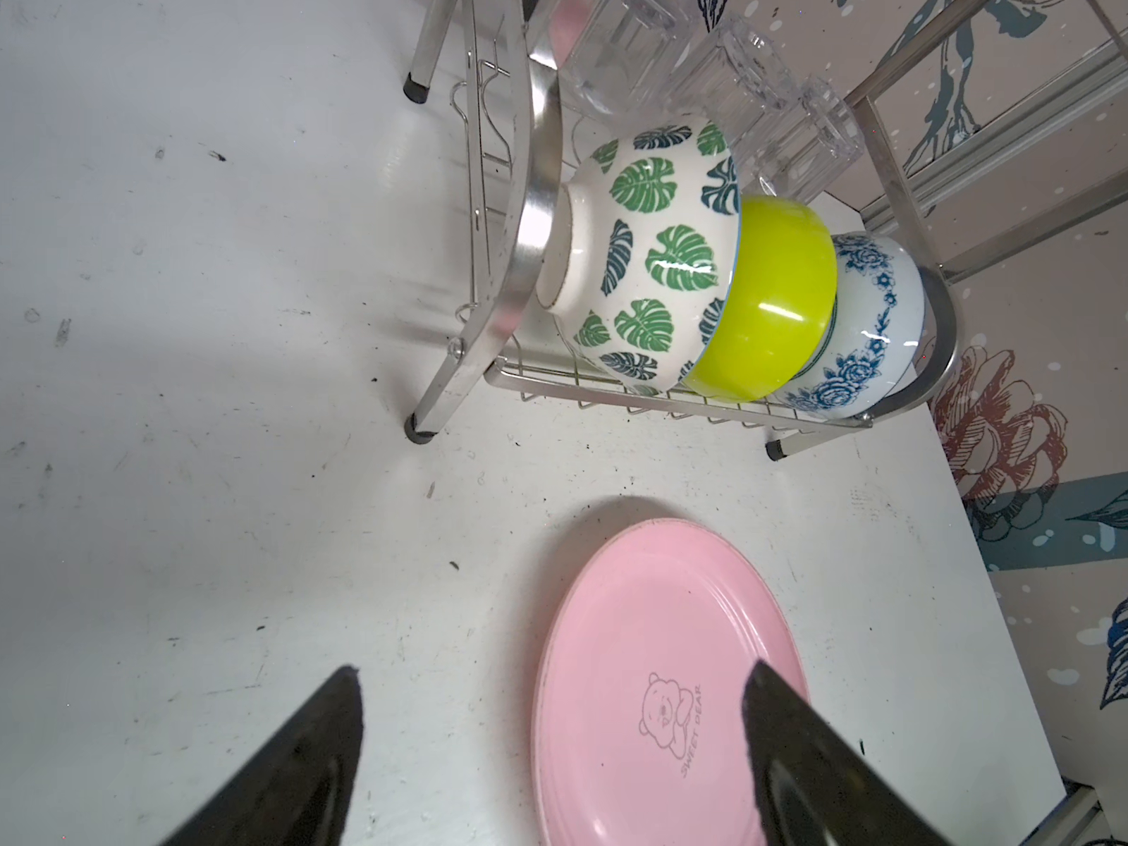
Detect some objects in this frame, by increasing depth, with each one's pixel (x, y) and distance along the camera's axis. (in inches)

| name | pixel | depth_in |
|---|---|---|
| white leaf-patterned bowl | [636, 278] | 7.5 |
| yellow-green bowl | [780, 301] | 9.1 |
| pink plate | [650, 654] | 10.7 |
| blue and white bowl | [873, 337] | 10.8 |

